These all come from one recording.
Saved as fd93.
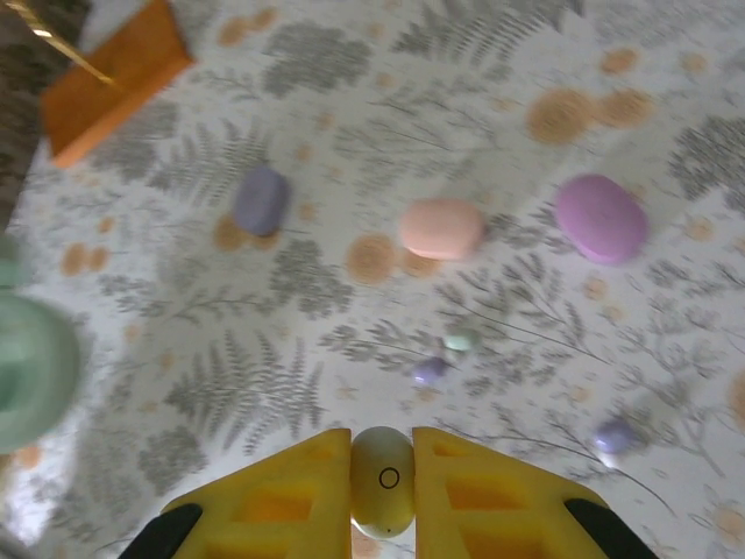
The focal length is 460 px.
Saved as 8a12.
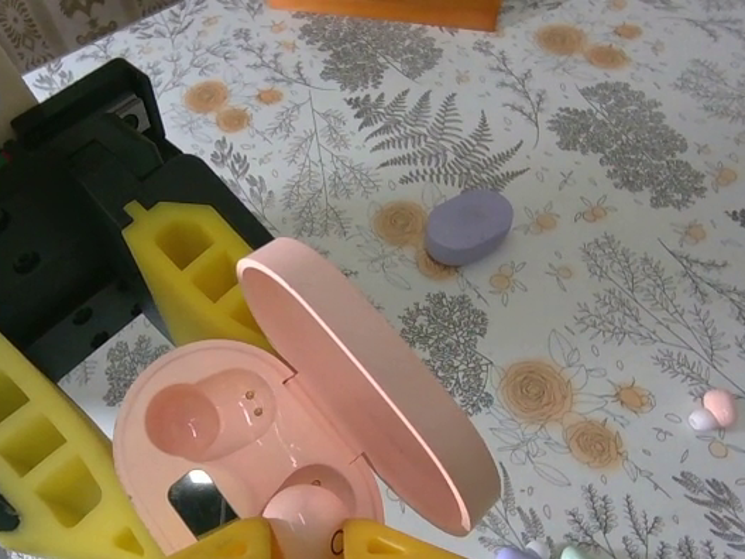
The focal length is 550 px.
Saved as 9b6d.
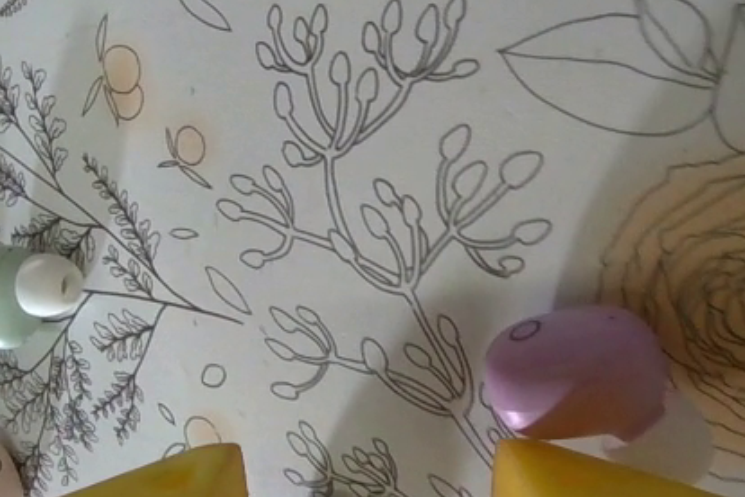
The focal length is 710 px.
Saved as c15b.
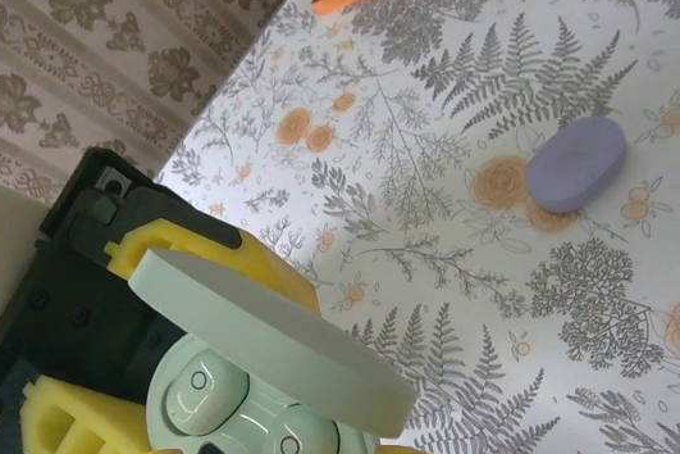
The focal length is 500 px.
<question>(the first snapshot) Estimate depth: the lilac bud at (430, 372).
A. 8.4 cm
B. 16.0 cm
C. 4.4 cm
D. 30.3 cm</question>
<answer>D</answer>
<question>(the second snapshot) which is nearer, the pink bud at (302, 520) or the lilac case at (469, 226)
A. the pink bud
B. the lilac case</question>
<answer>A</answer>
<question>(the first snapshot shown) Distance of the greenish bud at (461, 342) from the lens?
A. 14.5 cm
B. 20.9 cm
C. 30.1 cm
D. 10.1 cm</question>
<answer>C</answer>
